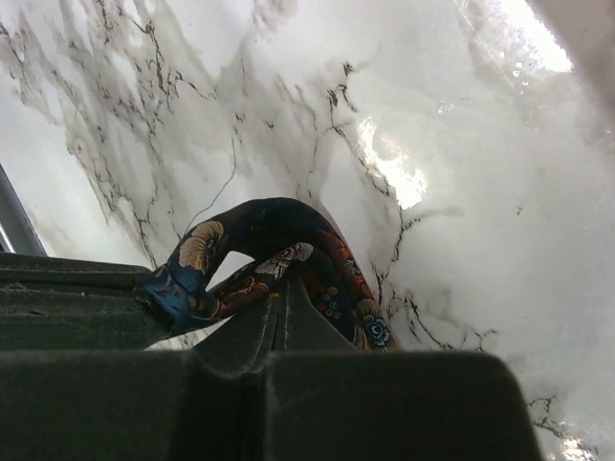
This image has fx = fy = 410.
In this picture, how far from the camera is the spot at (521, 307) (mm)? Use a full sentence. The distance from the camera to the spot at (521, 307) comes out to 122 millimeters.
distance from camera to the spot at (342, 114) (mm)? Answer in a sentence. The distance between the lens and the spot at (342, 114) is 135 millimeters.
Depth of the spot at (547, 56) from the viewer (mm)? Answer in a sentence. The estimated depth of the spot at (547, 56) from the camera is 104 millimeters.
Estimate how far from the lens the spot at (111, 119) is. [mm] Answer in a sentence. In this image, the depth of the spot at (111, 119) is roughly 192 millimeters.
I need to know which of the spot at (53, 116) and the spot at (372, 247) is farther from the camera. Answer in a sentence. Out of the spot at (53, 116) and the spot at (372, 247), the one further from the camera is the spot at (53, 116).
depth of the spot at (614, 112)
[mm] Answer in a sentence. From the viewpoint of this photo, the spot at (614, 112) is 100 millimeters away.
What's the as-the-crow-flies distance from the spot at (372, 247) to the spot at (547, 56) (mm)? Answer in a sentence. As the crow flies, the spot at (372, 247) to the spot at (547, 56) is 74 millimeters.
